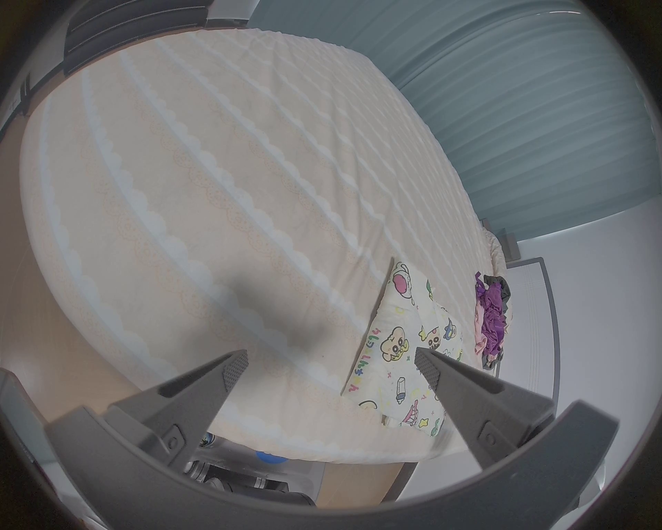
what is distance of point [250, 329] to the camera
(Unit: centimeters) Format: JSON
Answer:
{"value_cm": 14.1}
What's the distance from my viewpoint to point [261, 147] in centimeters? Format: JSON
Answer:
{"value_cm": 18.2}
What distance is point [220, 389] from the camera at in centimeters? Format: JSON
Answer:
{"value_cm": 6.5}
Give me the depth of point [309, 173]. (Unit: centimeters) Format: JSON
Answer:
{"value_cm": 21.6}
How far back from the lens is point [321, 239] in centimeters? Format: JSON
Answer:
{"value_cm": 20.6}
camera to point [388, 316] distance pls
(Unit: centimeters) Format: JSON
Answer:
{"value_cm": 20.6}
